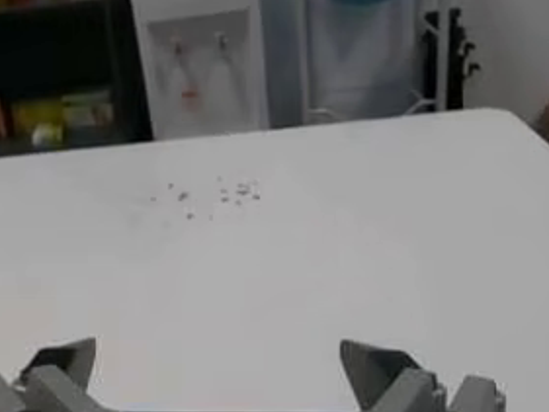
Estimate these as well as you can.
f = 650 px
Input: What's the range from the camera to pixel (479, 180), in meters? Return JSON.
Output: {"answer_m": 0.574}
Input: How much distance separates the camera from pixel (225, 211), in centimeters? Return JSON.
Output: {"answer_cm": 55.9}
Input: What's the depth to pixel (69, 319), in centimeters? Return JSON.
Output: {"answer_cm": 43.3}
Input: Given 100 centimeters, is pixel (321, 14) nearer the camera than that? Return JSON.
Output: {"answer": false}
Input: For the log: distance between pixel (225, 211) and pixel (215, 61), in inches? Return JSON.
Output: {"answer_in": 41.6}
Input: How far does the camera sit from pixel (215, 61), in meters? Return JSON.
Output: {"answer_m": 1.549}
